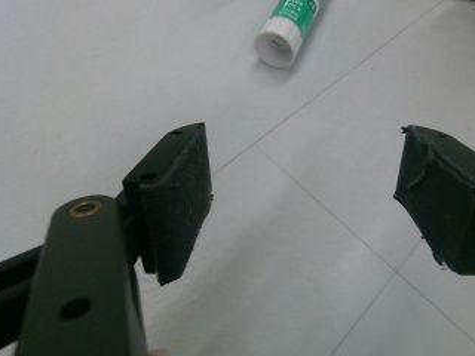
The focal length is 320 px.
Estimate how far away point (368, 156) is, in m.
0.172
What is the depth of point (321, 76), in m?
0.197
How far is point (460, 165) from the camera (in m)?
0.081
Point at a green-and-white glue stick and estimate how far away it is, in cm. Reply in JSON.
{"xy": [282, 34], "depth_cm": 17.7}
